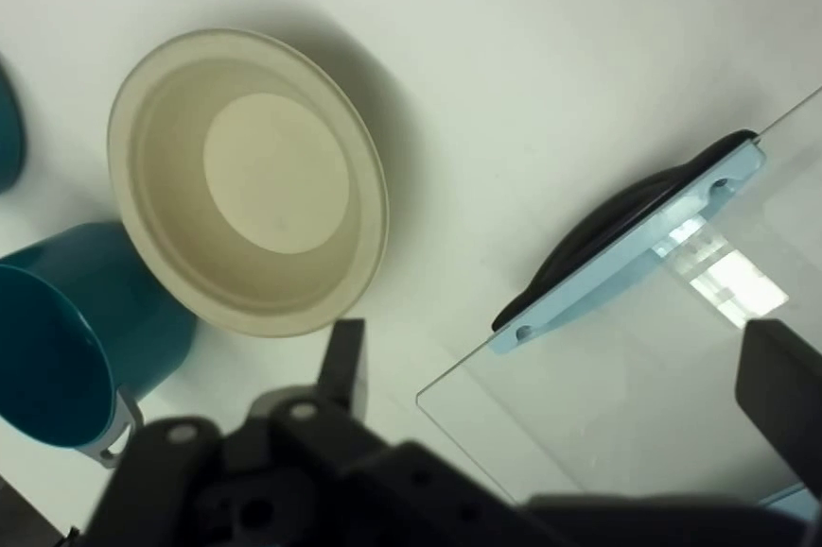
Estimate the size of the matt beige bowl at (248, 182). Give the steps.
Physical size ≈ 15.2 cm
Opposite edges: (176, 39), (320, 326)
Size in pixels = sqrt((320 - 176)^2 + (326 - 39)^2) = 321 px
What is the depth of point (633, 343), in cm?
33.8
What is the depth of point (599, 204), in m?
0.318
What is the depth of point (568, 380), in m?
0.357
